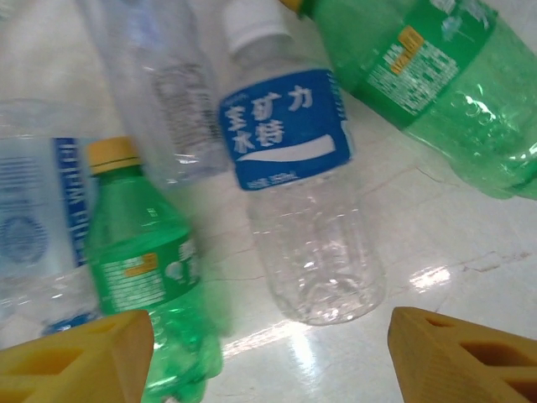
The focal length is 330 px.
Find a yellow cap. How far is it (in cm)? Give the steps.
Location: (114, 153)
Edges: (89, 159), (136, 148)
Apparent size = √((136 − 89)² + (159 − 148)²) = 48 px
Physical size ≈ 2.6 cm
Distance = focal length × physical size / apparent size = 330 × 2.6 / 48 = 17.9 cm
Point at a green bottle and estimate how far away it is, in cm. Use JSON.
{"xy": [440, 66], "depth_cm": 13.1}
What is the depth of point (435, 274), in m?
0.205
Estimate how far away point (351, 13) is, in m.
0.144
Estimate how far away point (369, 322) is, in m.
0.217
